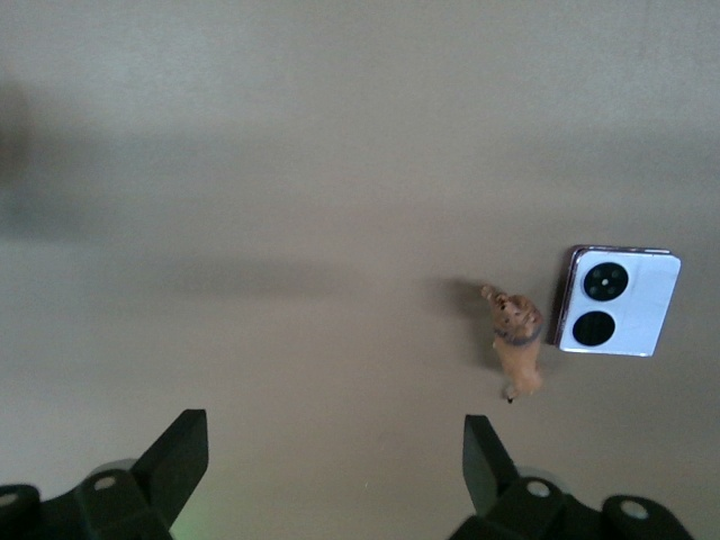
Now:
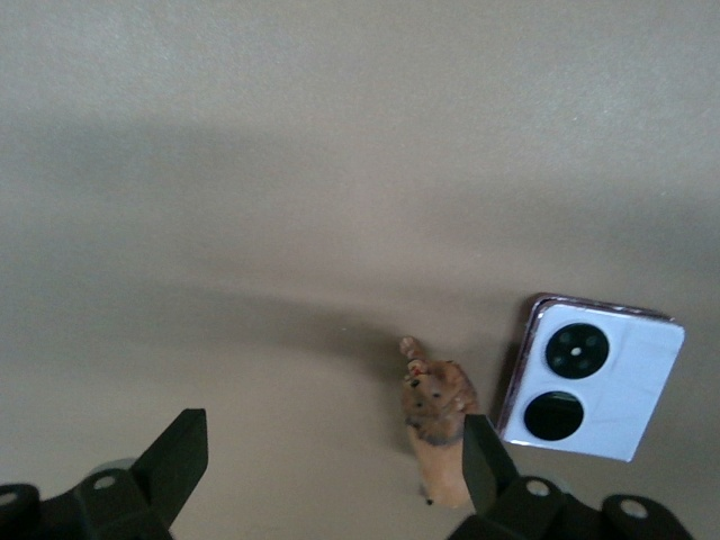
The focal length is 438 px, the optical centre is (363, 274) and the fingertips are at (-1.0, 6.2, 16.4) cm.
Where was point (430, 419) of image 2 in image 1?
[515, 328]
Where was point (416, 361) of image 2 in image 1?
[501, 295]
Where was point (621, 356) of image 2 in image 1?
[637, 282]
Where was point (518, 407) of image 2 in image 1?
[567, 325]
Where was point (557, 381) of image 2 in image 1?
[594, 304]
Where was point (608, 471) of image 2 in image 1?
[636, 365]
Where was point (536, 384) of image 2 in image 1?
[579, 307]
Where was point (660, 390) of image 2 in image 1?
[668, 303]
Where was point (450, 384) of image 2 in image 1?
[524, 307]
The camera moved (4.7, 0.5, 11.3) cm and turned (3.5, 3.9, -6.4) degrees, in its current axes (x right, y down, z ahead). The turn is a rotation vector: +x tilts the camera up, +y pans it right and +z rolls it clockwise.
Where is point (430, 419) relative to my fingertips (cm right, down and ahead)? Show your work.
Match in image 1: (515, 328)
Lens distortion: small
Without the rotation = (515, 328) rotated by (-3.5, -3.9, 6.4) degrees = (475, 369)
Shift in y = 369 - 419 = -50 px
Pixels from centre = 369 - 274 = 95 px
Depth = (focal length * move down - pixels from centre * move ahead) / shift = (438 * 0.5 - 95 * 11.3) / (-50) = (219 - 1073.5) / (-50) = -854.5 / (-50) = 17.1 cm
Right of the camera = (x - centre x) * depth / focal length = (430 - 363) * 17.1 / 438 = 2.6 cm
Down from the camera = (y - centre y) * depth / focal length = (419 - 274) * 17.1 / 438 = 5.7 cm
Offset = (right, down, depth) - fingertips = (2.6, 5.7, 17.1) - (-1.0, 6.2, 16.4) = (3.6, -0.5, 0.7) cm
Is that point where the fingertips would close? maybe
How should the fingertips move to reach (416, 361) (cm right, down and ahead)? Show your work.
Match in image 1: (501, 295)
Lens distortion: small
Without the rotation = (501, 295) rotated by (-3.5, -3.9, 6.4) degrees = (465, 335)
Shift in x = 465 - 416 = 49 px
Pixels from centre = 465 - 363 = 102 px
Depth = (focal length * move right - pixels from centre * move ahead) / shift = (438 * 4.7 - 102 * 11.3) / 49 = (2058.6 - 1152.6) / 49 = 906 / 49 = 18.5 cm
Right of the camera = (x - centre x) * depth / focal length = (416 - 363) * 18.5 / 438 = 2.2 cm
Down from the camera = (y - centre y) * depth / focal length = (361 - 274) * 18.5 / 438 = 3.7 cm
Offset = (right, down, depth) - fingertips = (2.2, 3.7, 18.5) - (-1.0, 6.2, 16.4) = (3.2, -2.5, 2.1) cm
Is that point where the fingertips would close? no
